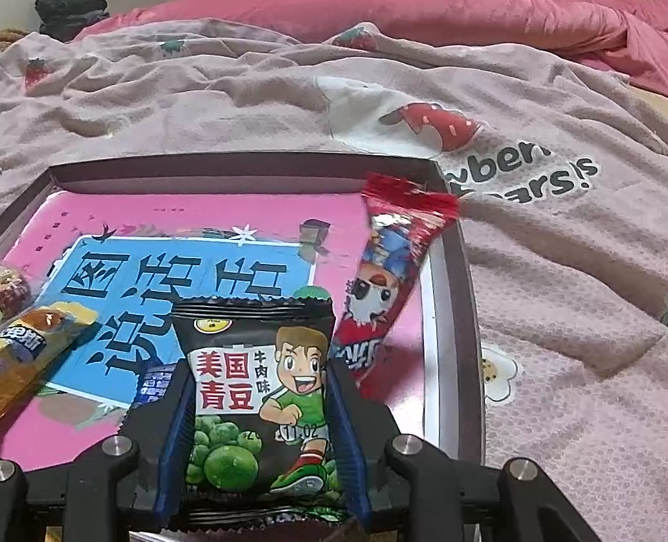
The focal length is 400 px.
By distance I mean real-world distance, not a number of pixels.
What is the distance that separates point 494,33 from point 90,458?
725 millimetres

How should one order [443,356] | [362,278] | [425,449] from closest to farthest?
[425,449] → [362,278] → [443,356]

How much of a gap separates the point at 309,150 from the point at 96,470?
289 millimetres

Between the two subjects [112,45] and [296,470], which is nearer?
[296,470]

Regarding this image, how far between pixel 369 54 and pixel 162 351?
413 millimetres

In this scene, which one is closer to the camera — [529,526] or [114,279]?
[529,526]

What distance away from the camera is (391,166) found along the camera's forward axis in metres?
0.250

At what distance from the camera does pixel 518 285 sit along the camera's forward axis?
20.3 centimetres

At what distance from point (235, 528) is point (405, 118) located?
0.296m

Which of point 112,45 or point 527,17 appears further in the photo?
point 527,17

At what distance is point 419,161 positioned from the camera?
0.804 ft

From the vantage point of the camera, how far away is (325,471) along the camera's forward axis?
0.098 metres

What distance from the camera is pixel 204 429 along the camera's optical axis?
9.3cm

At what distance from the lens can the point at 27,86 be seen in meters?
0.477

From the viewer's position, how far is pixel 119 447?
0.067m

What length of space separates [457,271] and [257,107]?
0.266 m

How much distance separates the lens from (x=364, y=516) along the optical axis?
2.57 inches

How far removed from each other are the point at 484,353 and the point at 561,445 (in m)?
0.059

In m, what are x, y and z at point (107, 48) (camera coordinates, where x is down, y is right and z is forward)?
(-0.348, -0.333, 0.467)

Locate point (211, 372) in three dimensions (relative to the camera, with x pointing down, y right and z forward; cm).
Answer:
(2.8, -3.2, 10.1)

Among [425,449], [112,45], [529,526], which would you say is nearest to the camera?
[529,526]

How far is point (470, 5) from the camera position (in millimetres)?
532

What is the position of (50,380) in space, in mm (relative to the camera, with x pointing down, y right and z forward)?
(57, -140, 158)
